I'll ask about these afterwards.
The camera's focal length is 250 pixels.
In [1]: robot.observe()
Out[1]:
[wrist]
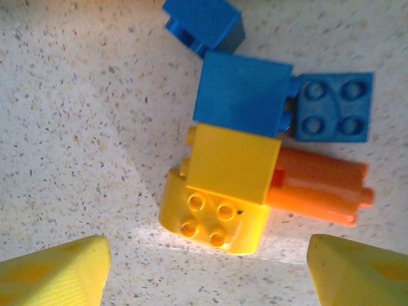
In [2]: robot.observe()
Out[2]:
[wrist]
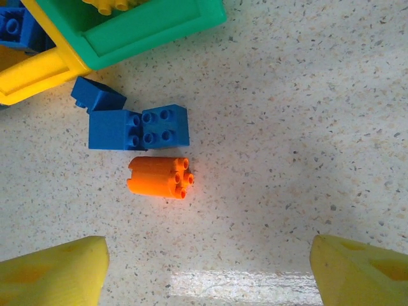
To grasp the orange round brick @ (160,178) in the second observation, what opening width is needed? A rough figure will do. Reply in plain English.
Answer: Approximately 3 centimetres.
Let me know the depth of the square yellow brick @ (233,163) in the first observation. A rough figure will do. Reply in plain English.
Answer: I'd say 11 centimetres.
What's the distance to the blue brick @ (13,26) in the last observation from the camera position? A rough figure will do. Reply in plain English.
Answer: It's roughly 22 centimetres from the lens.
